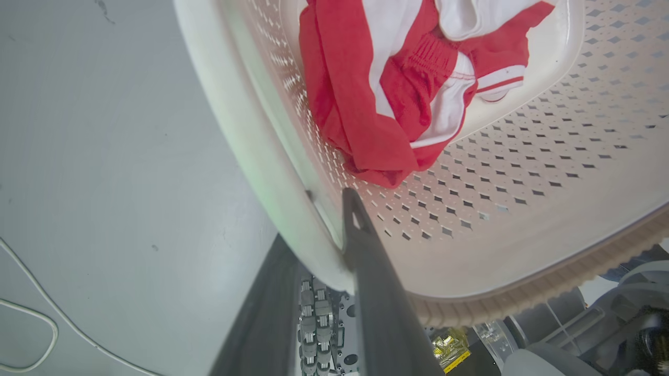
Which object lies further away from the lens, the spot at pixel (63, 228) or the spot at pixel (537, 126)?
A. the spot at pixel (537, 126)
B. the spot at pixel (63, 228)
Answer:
B.
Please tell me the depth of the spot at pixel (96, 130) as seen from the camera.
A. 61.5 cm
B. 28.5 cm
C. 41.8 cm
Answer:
C.
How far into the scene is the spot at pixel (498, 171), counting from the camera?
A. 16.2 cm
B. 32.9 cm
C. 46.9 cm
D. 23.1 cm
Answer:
D.
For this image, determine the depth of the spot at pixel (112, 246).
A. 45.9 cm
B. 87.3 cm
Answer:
A.
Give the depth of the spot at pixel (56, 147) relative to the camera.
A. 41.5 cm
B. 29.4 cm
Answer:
A.
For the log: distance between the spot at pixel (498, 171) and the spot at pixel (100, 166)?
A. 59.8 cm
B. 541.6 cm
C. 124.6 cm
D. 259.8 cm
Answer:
A.
